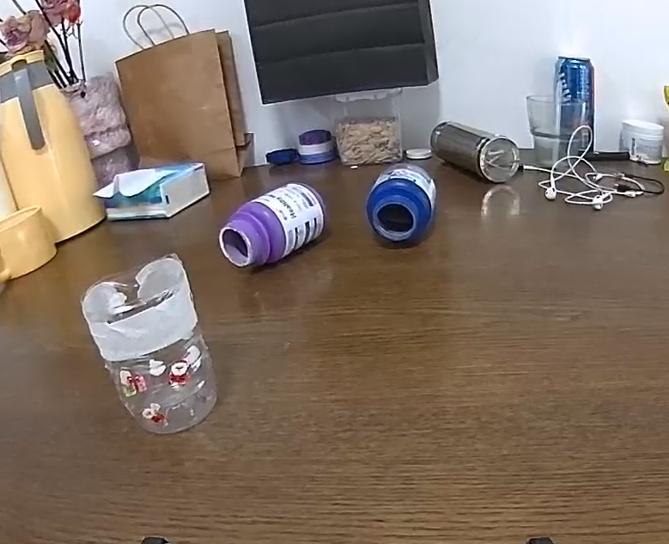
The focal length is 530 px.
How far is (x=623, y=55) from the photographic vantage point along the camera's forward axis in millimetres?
754

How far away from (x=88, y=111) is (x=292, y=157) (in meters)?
0.368

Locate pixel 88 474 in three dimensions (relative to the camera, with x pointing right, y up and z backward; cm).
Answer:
(-15.2, -11.5, -27.9)

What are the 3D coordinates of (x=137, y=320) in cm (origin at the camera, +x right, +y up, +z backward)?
(-10.3, -2.2, -26.5)

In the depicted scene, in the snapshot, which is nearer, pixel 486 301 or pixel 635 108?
pixel 486 301

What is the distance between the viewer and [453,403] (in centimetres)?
29.2

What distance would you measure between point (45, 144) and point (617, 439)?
2.564 ft

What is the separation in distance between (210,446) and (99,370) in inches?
6.06

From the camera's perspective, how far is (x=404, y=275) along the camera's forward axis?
0.450 metres

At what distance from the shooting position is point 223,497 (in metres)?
0.251

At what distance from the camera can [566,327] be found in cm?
34.9

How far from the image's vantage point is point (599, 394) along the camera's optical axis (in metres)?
0.282

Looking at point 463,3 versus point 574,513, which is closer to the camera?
point 574,513

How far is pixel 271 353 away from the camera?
1.209ft

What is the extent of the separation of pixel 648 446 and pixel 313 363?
217mm

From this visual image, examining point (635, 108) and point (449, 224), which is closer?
point (449, 224)

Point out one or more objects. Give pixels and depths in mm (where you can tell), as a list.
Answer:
- purple cup (272, 223): 480 mm
- brown wooden table (485, 419): 276 mm
- clear plastic cup (152, 344)
- blue cup (401, 204): 485 mm

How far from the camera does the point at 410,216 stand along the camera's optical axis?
0.500m
